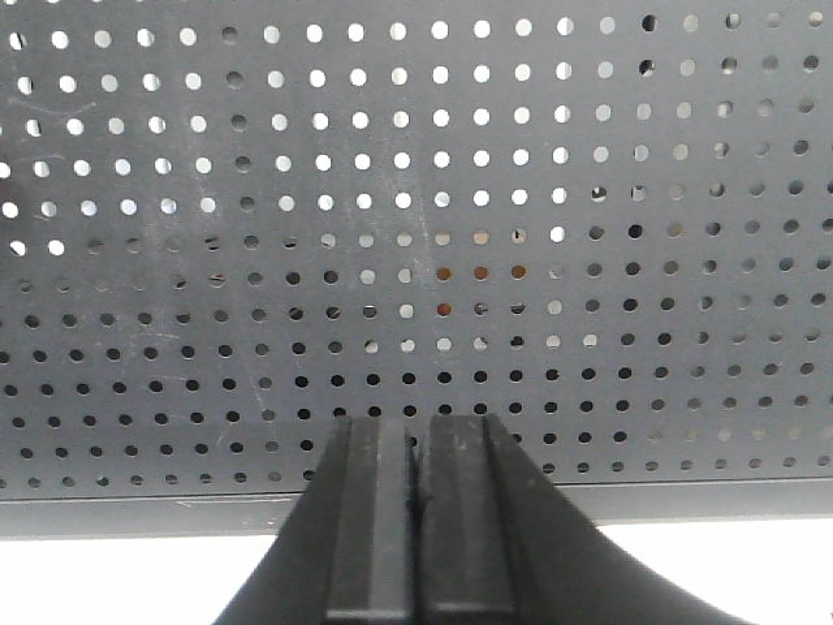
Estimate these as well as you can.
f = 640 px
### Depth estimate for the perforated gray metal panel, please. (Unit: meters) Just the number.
0.253

